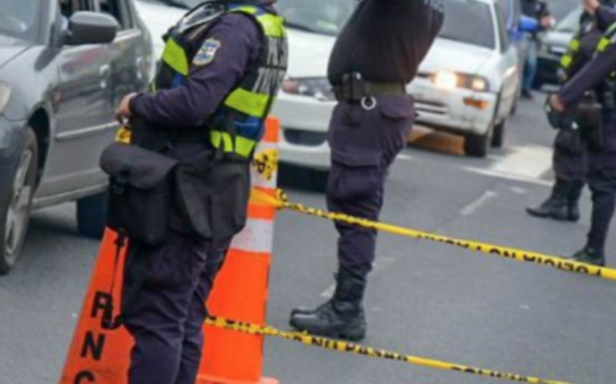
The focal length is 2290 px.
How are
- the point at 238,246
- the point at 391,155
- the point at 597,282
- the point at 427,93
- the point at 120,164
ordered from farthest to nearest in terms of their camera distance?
1. the point at 427,93
2. the point at 597,282
3. the point at 391,155
4. the point at 238,246
5. the point at 120,164

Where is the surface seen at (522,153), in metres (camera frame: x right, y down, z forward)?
(2.06, -0.37, 22.00)

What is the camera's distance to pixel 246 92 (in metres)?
6.82

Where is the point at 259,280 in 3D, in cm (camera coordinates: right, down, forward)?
(-18, 32, 839)

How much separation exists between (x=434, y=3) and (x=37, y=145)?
192 cm

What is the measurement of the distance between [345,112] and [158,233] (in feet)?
10.4

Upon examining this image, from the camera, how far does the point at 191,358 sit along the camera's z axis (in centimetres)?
707

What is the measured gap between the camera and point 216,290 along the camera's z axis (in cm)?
840

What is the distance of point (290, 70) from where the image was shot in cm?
1529

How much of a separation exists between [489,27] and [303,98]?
7.14m

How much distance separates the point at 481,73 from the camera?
67.2 ft

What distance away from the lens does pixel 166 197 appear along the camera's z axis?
6742 millimetres

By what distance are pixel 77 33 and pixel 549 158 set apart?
40.6ft

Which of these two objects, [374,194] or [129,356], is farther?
[374,194]

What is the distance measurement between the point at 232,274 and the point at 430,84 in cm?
1219

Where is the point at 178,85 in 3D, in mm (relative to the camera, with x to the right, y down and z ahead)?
(-384, -316, 6821)

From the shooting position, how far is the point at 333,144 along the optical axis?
9868mm

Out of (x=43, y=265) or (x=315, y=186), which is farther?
(x=315, y=186)

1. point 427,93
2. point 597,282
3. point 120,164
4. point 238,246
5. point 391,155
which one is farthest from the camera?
point 427,93

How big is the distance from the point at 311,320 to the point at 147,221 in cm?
321

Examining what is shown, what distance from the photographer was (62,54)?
1049 centimetres

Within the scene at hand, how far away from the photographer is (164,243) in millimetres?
6798

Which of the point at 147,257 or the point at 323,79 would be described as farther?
the point at 323,79
